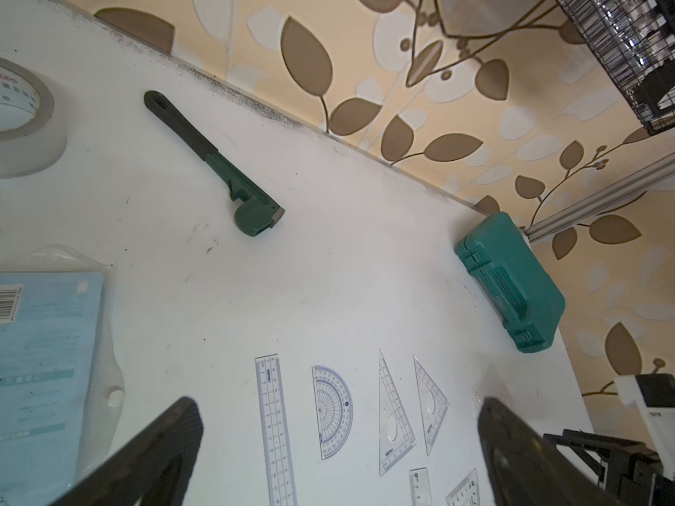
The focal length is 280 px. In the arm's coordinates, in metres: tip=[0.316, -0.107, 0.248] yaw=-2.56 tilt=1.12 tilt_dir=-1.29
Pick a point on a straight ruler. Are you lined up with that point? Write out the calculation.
Straight ruler: at (273, 425)
Going straight down, the gripper lands at: (209, 431)
Offset right in the picture ~ 0.062 m
Offset up in the picture ~ 0.006 m
Picture right, in the arm's axes = (cos(yaw), sin(yaw)) = (cos(-2.56), sin(-2.56)) = (-0.836, -0.549)
Picture up, in the arm's axes = (-sin(yaw), cos(yaw)) = (0.549, -0.836)
Move = offset right * picture right + offset up * picture up = 0.062 * (-0.836, -0.549) + 0.006 * (0.549, -0.836) = (-0.049, -0.039) m
Goal = tip + move = (0.316, -0.107) + (-0.049, -0.039) = (0.267, -0.146) m
Length of the move = sqrt((-0.049)**2 + (-0.039)**2) = 0.063 m
Lined up (within 0.02 m)? 0.063 >= 0.02, so no
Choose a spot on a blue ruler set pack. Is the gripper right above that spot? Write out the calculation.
Blue ruler set pack: at (23, 350)
Going straight down, the gripper lands at: (209, 431)
Offset right in the picture ~ -0.153 m
Offset up in the picture ~ 0.050 m
Picture right, in the arm's axes = (cos(yaw), sin(yaw)) = (cos(-2.56), sin(-2.56)) = (-0.836, -0.549)
Picture up, in the arm's axes = (-sin(yaw), cos(yaw)) = (0.549, -0.836)
Move = offset right * picture right + offset up * picture up = -0.153 * (-0.836, -0.549) + 0.050 * (0.549, -0.836) = (0.155, 0.042) m
Goal = tip + move = (0.316, -0.107) + (0.155, 0.042) = (0.471, -0.065) m
Length of the move = sqrt(0.155**2 + 0.042**2) = 0.161 m
Lined up (within 0.02 m)? 0.161 >= 0.02, so no
